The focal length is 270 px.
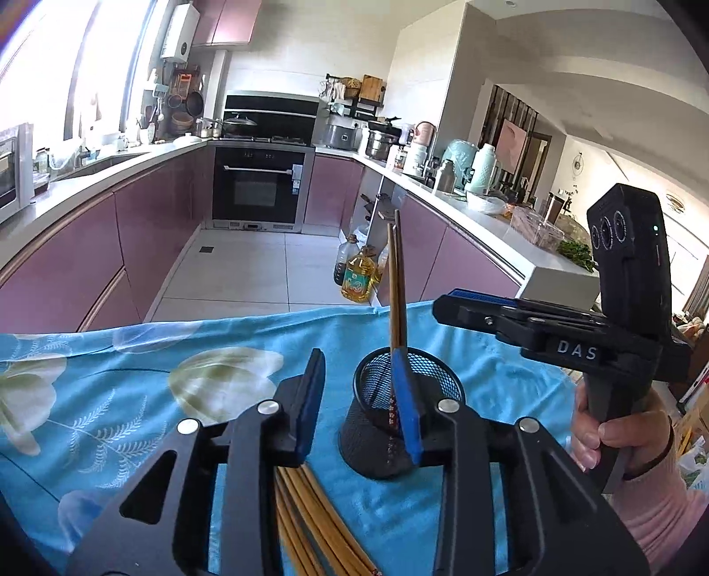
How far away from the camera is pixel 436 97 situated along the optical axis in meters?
1.478

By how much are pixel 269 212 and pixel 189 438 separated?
238.9 cm

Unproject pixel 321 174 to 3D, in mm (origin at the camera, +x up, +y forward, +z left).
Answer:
(936, 2156, 300)

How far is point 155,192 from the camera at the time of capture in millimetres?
1040

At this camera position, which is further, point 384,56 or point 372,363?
point 384,56

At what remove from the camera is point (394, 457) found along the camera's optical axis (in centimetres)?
18.5

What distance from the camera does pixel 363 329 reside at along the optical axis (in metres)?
0.381

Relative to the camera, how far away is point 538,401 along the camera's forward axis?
1.013 ft

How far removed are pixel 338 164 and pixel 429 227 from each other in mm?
1383

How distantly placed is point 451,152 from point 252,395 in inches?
66.45

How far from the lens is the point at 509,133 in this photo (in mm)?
2887

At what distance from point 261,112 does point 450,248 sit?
2.182 metres

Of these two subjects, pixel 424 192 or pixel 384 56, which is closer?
pixel 424 192

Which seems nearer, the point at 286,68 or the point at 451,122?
the point at 451,122

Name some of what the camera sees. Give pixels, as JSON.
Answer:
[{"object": "mesh cup", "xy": [377, 437]}, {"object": "bench", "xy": [133, 399]}]

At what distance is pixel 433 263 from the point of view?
106.8cm

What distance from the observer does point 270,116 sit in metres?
2.068

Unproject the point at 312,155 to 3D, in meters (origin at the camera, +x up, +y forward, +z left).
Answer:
(1.066, 2.038, 0.371)
